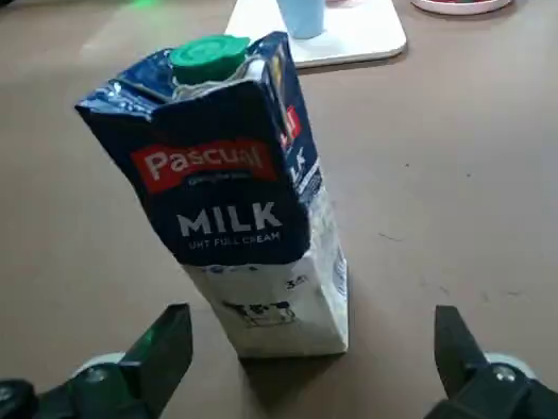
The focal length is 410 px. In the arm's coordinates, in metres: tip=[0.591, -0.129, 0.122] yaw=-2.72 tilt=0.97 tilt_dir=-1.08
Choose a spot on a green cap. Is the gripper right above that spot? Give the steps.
Green cap: pixel (212, 57)
Spot straight below the gripper: (346, 418)
Offset right in the picture ≈ -0.036 m
Offset up in the picture ≈ 0.072 m
Picture right, in the arm's axes = (cos(yaw), sin(yaw)) = (cos(-2.72), sin(-2.72)) = (-0.912, -0.409)
Picture up, in the arm's axes = (-sin(yaw), cos(yaw)) = (0.409, -0.912)
Move = offset right * picture right + offset up * picture up = -0.036 * (-0.912, -0.409) + 0.072 * (0.409, -0.912) = (0.062, -0.051) m
Goal = tip + move = (0.591, -0.129) + (0.062, -0.051) = (0.653, -0.180) m
Distance to move = sqrt(0.062^2 + (-0.051)^2) = 0.080 m
Lined up (within 0.02 m)? 0.080 >= 0.02, so no
